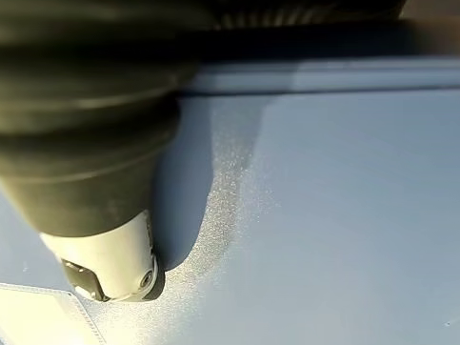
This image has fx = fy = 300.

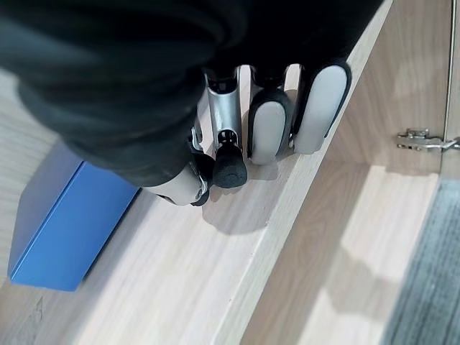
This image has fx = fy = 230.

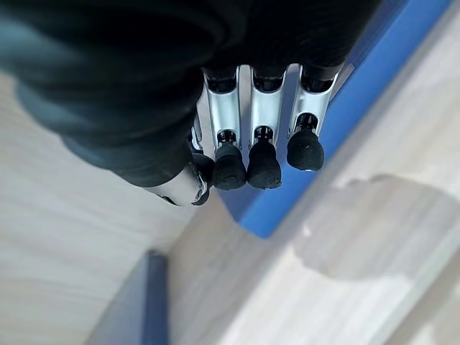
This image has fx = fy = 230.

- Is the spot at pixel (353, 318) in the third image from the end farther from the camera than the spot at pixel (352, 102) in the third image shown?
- no
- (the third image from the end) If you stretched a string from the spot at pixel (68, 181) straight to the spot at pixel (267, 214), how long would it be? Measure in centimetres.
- 4.8 cm
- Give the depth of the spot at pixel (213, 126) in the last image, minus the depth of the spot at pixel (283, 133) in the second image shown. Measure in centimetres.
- 2.7 cm
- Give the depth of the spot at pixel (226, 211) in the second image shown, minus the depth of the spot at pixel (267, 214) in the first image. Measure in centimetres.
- 4.2 cm
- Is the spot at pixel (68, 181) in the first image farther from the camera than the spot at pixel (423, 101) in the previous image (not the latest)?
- no
